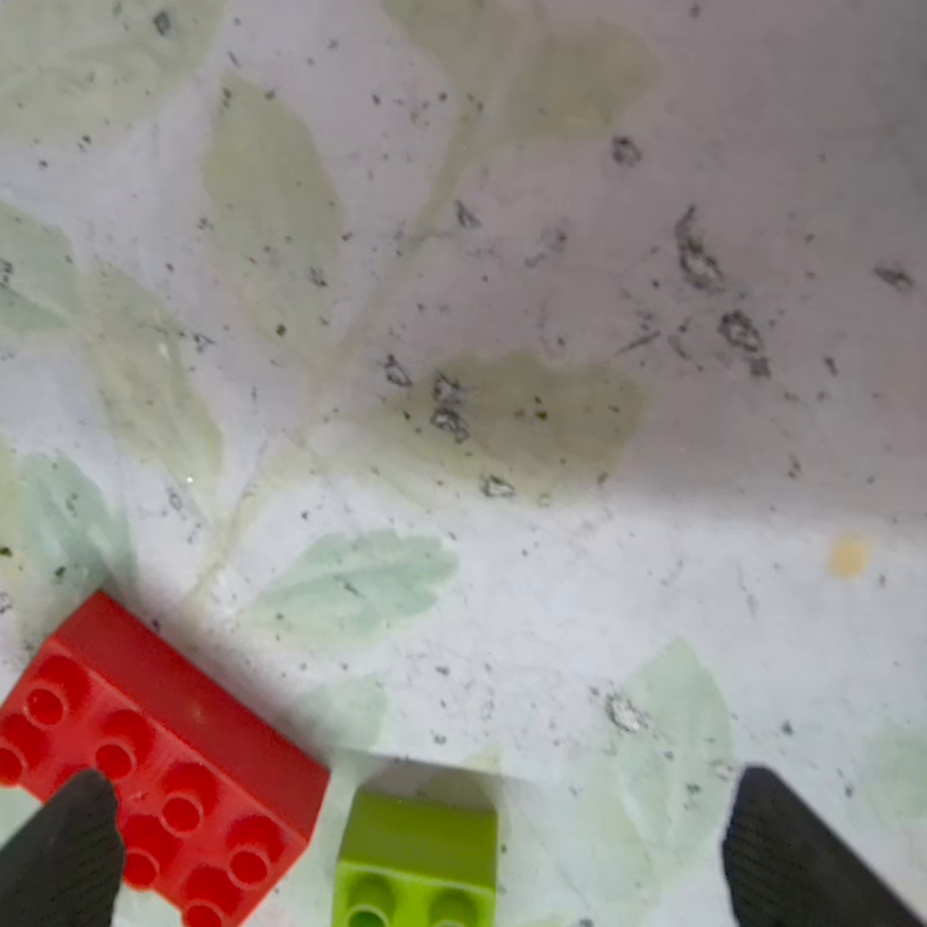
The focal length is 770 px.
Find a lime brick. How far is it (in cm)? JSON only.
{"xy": [420, 884], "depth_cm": 14.8}
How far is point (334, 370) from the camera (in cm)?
14.9
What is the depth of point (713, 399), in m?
0.141
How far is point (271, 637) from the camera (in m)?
0.162
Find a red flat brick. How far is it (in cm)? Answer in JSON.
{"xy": [154, 755], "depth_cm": 15.0}
